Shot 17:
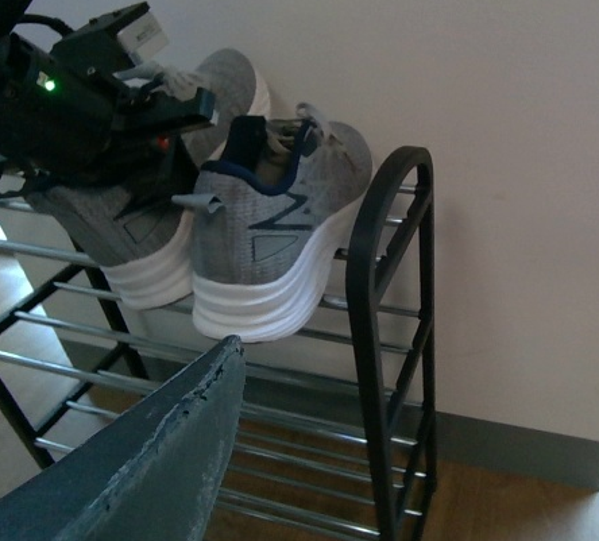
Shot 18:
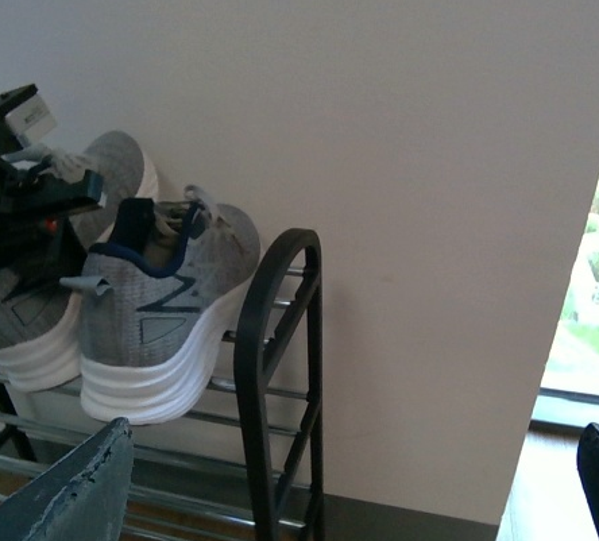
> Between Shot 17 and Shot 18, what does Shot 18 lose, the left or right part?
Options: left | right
left
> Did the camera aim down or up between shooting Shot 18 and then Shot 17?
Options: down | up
down
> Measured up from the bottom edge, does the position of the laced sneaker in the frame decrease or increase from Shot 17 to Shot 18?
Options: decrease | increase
decrease
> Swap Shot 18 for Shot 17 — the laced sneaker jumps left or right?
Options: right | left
right
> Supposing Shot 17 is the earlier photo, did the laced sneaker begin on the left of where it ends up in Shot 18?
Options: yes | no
no
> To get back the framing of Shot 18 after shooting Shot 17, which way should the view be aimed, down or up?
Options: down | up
up
